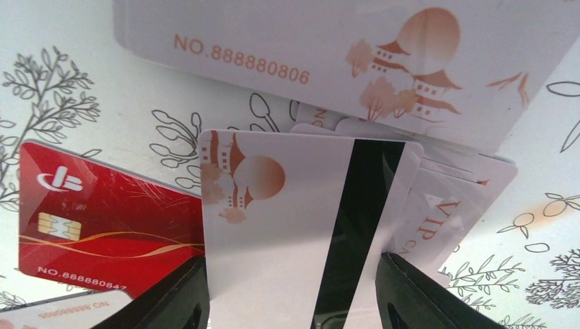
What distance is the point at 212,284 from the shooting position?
3.76 inches

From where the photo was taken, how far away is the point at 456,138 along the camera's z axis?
0.073 metres

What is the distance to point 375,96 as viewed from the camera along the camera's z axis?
0.214ft

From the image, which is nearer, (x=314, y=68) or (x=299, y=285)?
(x=314, y=68)

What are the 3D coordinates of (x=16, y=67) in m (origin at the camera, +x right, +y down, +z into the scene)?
(-0.058, -0.021, 0.062)

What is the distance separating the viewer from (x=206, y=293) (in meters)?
0.094

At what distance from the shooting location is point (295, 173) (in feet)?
0.242

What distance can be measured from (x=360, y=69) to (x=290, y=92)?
0.051 ft

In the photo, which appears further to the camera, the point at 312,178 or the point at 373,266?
the point at 373,266

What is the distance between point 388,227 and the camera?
0.086m

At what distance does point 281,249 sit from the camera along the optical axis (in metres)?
0.088

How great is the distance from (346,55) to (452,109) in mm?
29

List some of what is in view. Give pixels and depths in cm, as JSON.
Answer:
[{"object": "red card", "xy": [102, 219], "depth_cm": 8.4}, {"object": "VIP card", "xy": [444, 219], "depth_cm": 9.0}, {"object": "numbered white card", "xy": [328, 48], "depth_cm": 5.9}]

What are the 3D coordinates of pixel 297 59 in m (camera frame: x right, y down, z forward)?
(0.001, -0.022, 0.060)

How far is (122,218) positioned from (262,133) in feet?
0.164

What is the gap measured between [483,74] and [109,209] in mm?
101

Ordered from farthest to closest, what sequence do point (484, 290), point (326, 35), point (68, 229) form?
point (484, 290) → point (68, 229) → point (326, 35)

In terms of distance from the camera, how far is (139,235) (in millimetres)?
88
